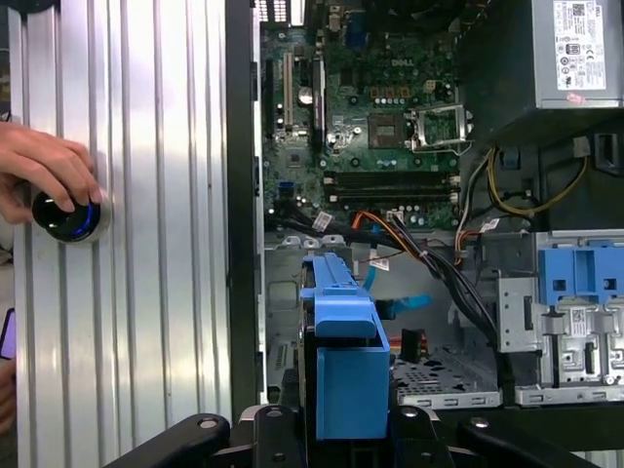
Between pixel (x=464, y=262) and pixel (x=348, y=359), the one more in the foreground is pixel (x=348, y=359).
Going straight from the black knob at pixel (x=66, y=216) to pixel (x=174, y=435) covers 15.6 inches.
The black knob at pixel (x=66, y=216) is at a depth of 16.4 inches.
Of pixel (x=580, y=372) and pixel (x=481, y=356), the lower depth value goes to pixel (x=580, y=372).
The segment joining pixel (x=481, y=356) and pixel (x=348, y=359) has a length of 14.8 inches.
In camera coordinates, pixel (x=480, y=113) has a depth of 16.6 inches.
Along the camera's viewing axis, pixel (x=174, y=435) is 4.0 inches out.
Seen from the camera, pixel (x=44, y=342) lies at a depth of 18.0 inches.
